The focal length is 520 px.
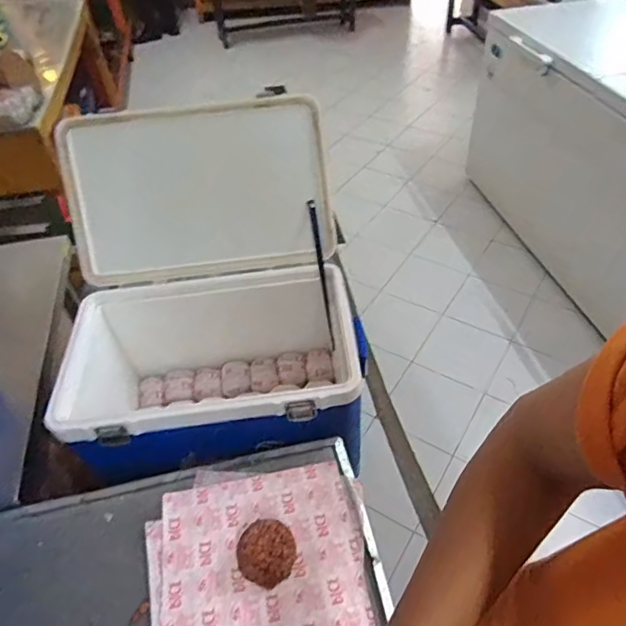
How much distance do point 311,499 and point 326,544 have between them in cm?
7.1

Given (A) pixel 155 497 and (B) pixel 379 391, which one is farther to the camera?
(B) pixel 379 391

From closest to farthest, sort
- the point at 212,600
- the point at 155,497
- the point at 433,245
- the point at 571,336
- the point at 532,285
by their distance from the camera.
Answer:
the point at 212,600, the point at 155,497, the point at 571,336, the point at 532,285, the point at 433,245

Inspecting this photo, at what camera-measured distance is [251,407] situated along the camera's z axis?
2.635 ft

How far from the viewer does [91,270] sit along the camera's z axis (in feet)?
3.424

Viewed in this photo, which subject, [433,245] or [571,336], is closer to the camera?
[571,336]

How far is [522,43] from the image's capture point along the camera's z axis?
2040 mm

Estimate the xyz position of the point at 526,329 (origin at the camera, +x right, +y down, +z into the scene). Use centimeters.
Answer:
(85.9, 6.8, 202.0)

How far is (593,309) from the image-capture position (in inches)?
89.52

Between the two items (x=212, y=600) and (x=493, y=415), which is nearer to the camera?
(x=212, y=600)

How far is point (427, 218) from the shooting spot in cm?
253.1

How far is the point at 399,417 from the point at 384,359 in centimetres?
27.9

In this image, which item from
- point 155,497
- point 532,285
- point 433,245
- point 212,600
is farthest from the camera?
point 433,245

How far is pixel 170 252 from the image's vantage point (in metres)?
1.252

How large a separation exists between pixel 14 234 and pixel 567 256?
7.610ft

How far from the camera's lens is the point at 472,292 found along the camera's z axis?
2197 mm

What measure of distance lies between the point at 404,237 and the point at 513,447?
2.153 meters

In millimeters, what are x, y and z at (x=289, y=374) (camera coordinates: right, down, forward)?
(-47, 129, 1078)

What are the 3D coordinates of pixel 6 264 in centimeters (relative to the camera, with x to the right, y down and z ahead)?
(-107.7, -16.7, 190.3)

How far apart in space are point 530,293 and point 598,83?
827mm

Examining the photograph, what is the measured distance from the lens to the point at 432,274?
90.82 inches

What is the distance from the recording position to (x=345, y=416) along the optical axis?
2.919 ft

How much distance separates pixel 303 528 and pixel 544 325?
1.604 meters
